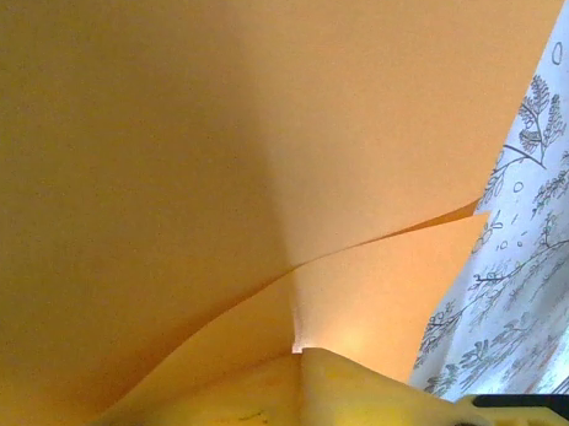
Move the jaws to point at the folded paper at (x=200, y=124): how far each way, in inches? Round it.
Answer:
0 inches left, then 2 inches up
